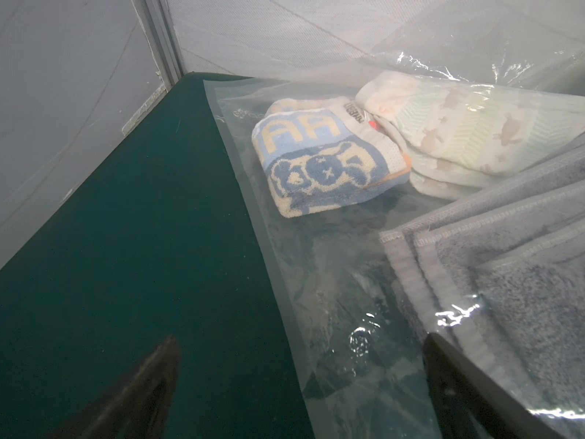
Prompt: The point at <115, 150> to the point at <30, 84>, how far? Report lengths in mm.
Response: Looks like 83 mm.

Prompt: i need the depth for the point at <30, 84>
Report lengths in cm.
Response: Approximately 24.2 cm.

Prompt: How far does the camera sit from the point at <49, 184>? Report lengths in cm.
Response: 26.1 cm.

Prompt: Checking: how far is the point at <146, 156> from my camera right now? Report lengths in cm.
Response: Approximately 28.7 cm.

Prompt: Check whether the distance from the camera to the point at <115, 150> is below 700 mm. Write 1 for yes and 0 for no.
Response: 1

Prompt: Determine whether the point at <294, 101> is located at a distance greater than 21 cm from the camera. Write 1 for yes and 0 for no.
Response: 1

